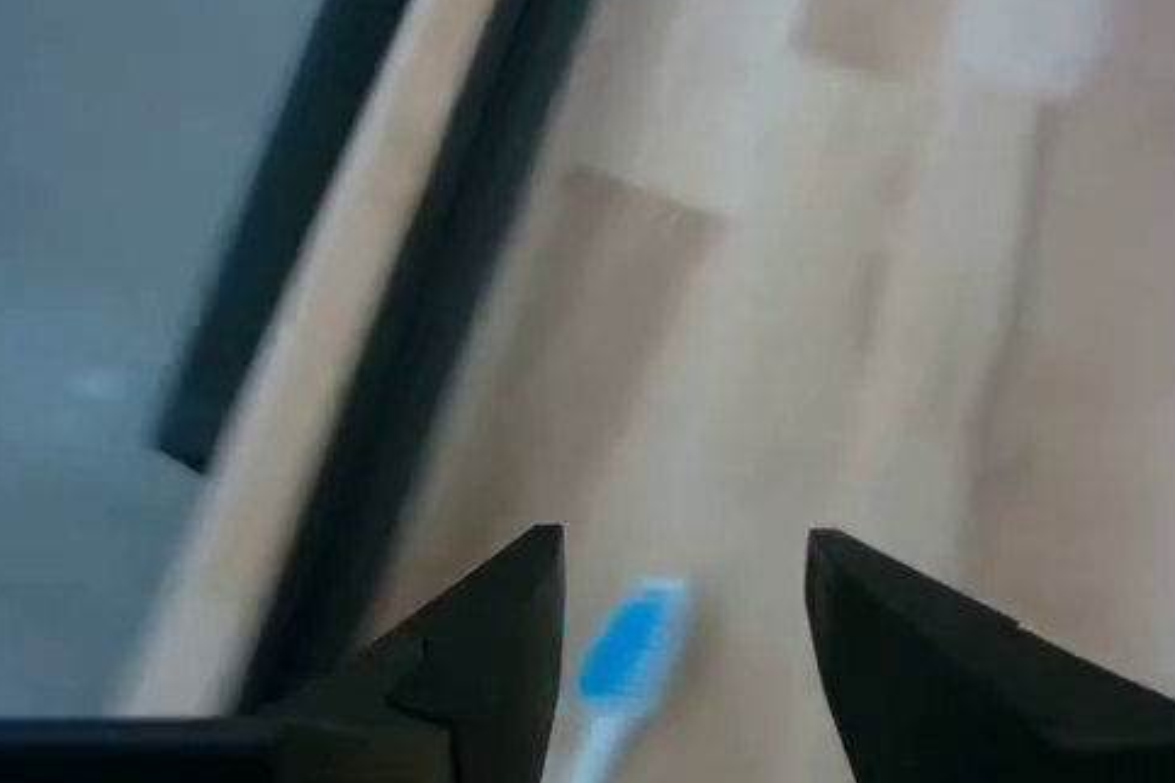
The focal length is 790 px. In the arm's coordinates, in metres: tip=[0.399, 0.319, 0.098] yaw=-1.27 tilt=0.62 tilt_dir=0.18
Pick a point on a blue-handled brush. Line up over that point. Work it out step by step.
Blue-handled brush: pixel (633, 657)
Where the gripper would land: (633, 588)
Offset right in the picture: about -0.001 m
Offset up in the picture: about -0.016 m
Picture right, in the arm's axes = (cos(yaw), sin(yaw)) = (cos(-1.27), sin(-1.27)) = (0.296, -0.955)
Picture up, in the arm's axes = (-sin(yaw), cos(yaw)) = (0.955, 0.296)
Move = offset right * picture right + offset up * picture up = -0.001 * (0.296, -0.955) + (-0.016) * (0.955, 0.296) = (-0.016, -0.004) m
Goal = tip + move = (0.399, 0.319) + (-0.016, -0.004) = (0.383, 0.315) m
Length of the move = sqrt((-0.016)^2 + (-0.004)^2) = 0.016 m
Lined up already (within 0.02 m)? 0.016 < 0.02, so yes
